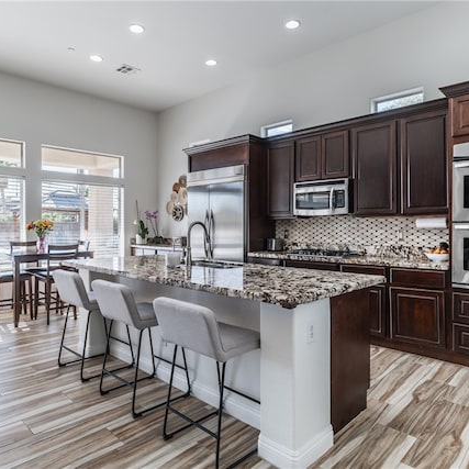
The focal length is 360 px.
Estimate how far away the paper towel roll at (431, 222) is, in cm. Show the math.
Endpoints: (414, 223), (447, 223)
Real size: about 32.4 cm
Size in the image = 447 - 414 = 33 px
Distance = focal length * real size / size in the image = 360 * 32.4 / 33 = 353.5 cm
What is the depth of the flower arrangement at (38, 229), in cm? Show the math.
Endpoints: (26, 226), (53, 226)
Real size: about 37.8 cm
Size in the image = 53 - 26 = 27 px
Distance = focal length * real size / size in the image = 360 * 37.8 / 27 = 504.0 cm
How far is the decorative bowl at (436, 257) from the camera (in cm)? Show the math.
Endpoints: (424, 253), (449, 255)
Real size: about 23.1 cm
Size in the image = sqrt((449 - 424)^2 + (255 - 253)^2) = 25 px
Distance = focal length * real size / size in the image = 360 * 23.1 / 25 = 332.6 cm
